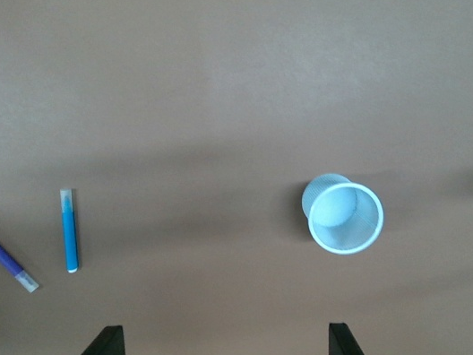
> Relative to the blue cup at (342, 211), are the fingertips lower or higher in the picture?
lower
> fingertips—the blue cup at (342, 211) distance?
approximately 37.8 centimetres
